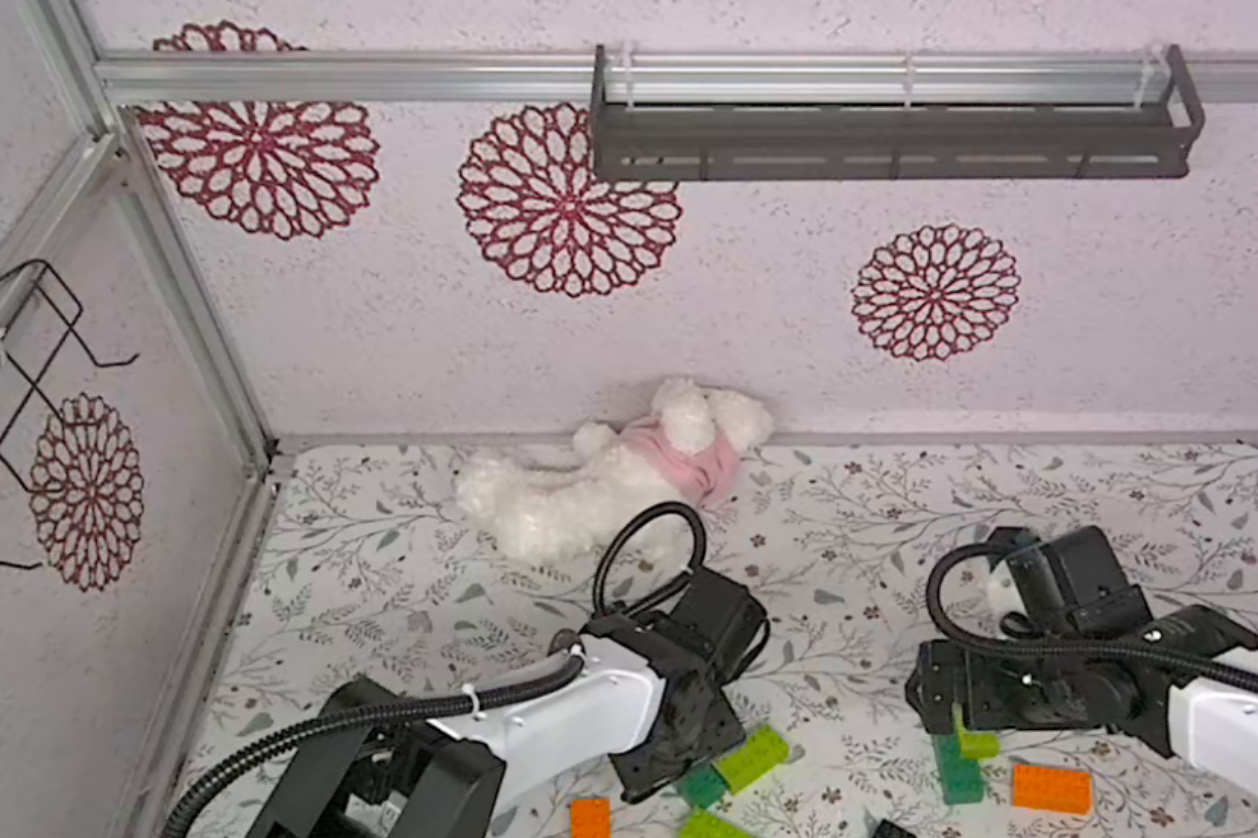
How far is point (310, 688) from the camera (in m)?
1.039
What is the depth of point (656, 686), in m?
0.681
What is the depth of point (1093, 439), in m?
1.261
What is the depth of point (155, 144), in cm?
100.4
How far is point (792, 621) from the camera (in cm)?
108.6
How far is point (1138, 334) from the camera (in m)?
1.179
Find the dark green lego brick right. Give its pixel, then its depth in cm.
(962, 774), 96.7 cm
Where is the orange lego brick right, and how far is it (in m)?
(1038, 788), 0.959 m
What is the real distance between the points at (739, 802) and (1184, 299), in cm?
67.5
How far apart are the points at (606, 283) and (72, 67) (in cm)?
47.6
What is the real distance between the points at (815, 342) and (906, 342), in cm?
9.7
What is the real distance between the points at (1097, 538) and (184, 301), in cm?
89.4
